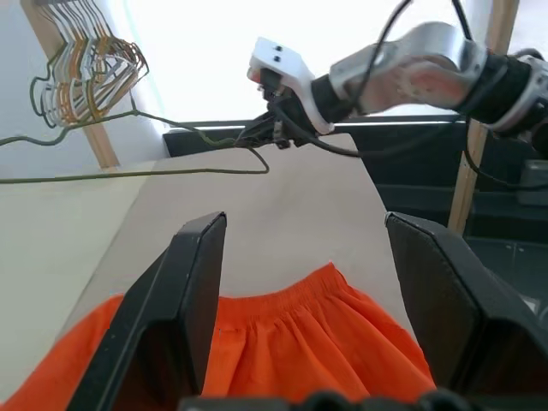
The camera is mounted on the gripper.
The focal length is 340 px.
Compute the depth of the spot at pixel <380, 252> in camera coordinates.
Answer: ~0.400 m
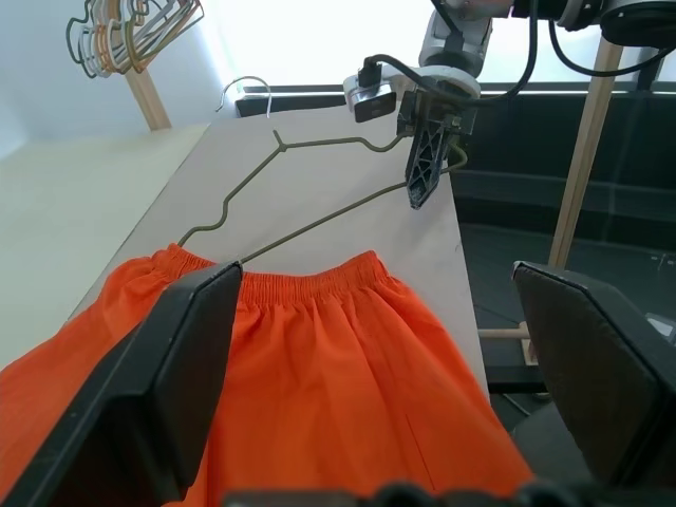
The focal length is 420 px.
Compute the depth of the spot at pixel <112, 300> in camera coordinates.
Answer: ~0.393 m
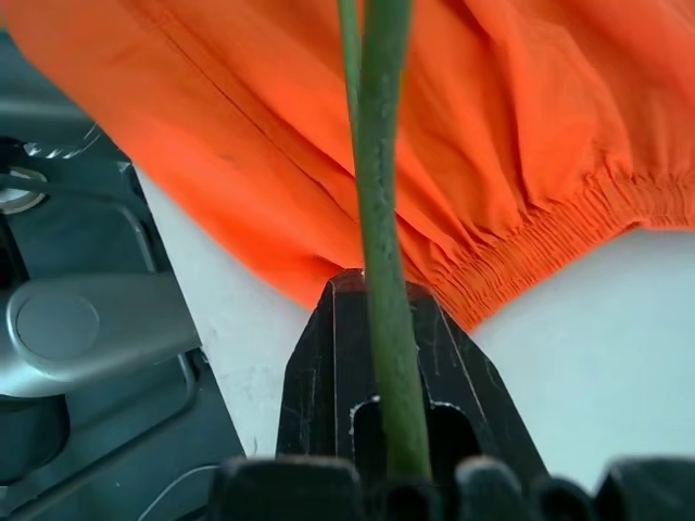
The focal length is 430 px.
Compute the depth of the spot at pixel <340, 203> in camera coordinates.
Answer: ~0.197 m
